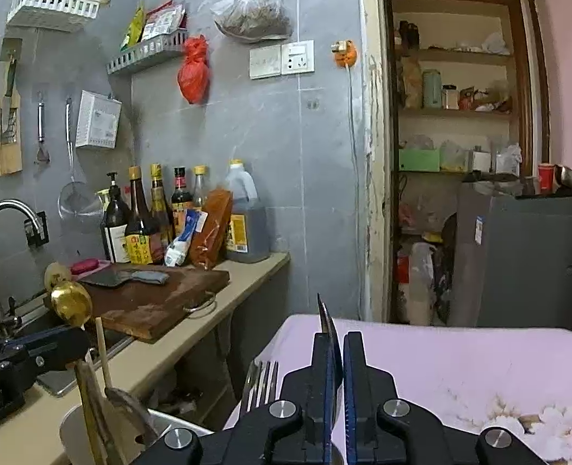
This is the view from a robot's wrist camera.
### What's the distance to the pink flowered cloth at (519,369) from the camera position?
328 millimeters

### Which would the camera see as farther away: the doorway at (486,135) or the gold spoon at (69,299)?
the doorway

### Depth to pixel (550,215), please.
903 millimeters

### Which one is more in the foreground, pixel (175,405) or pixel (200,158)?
pixel (175,405)

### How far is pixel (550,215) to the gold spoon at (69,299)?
1288 millimeters

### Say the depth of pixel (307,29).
726 millimeters

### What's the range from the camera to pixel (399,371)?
376 millimeters

